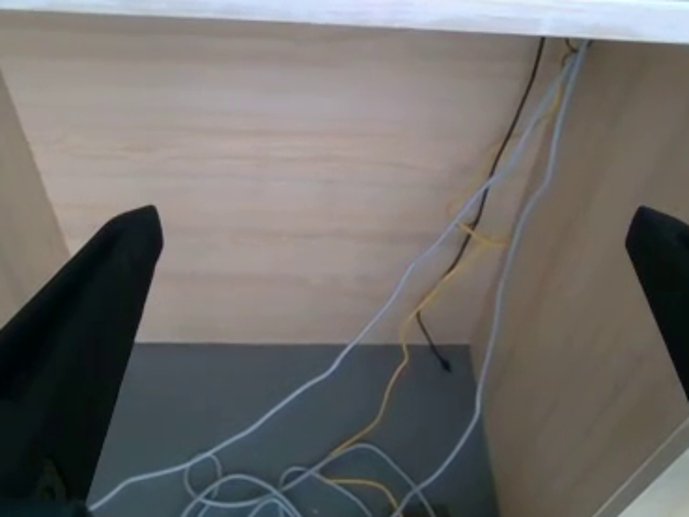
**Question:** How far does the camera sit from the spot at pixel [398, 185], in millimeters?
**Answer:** 947

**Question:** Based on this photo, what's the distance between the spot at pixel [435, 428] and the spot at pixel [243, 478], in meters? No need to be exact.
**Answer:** 0.36

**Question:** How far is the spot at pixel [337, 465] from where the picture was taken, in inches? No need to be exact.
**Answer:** 43

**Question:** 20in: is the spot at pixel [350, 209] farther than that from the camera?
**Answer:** yes

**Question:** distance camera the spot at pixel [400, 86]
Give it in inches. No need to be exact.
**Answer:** 32

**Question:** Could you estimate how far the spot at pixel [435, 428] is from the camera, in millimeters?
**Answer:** 1133

